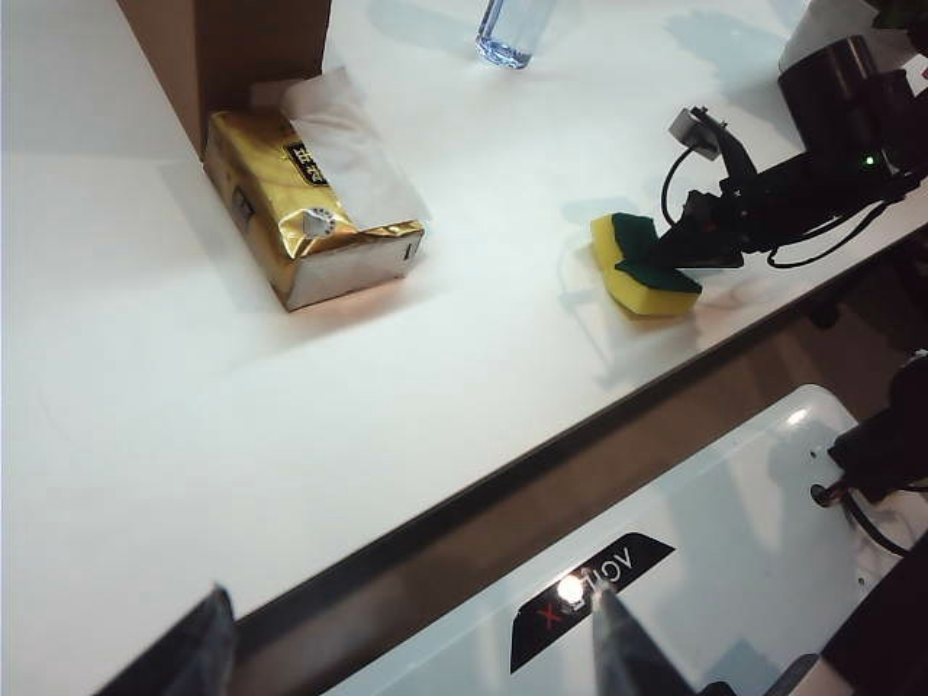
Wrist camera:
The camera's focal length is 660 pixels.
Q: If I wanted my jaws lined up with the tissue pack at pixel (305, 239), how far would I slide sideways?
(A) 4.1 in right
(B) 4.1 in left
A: B
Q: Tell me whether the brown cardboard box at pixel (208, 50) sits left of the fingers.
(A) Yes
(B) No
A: A
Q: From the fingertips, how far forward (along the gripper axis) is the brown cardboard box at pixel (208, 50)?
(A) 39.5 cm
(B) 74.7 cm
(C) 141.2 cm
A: A
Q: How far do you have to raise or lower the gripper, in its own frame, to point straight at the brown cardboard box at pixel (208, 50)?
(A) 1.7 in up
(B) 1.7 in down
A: A
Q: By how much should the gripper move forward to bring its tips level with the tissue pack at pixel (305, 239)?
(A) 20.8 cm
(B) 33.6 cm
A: B
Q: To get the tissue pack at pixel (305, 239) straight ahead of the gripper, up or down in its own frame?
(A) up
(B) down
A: B
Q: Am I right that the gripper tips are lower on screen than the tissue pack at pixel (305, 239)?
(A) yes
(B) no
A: A
